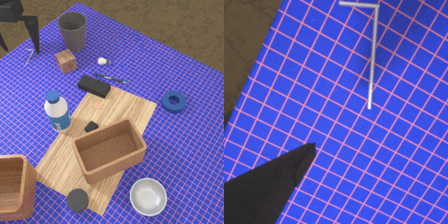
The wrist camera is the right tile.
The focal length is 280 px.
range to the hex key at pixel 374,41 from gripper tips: 9.0 cm
